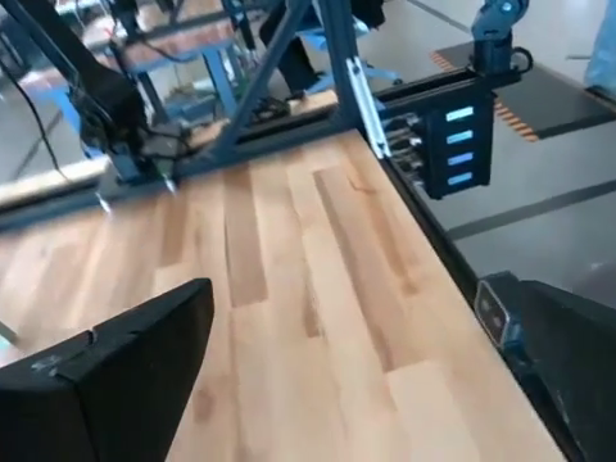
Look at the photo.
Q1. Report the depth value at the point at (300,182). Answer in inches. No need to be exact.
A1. 24 inches

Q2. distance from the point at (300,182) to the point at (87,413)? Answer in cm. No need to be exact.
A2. 55 centimetres

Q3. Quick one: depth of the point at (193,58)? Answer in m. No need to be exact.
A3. 1.59 metres

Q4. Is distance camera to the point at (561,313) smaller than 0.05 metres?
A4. no

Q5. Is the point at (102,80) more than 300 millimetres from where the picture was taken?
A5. yes

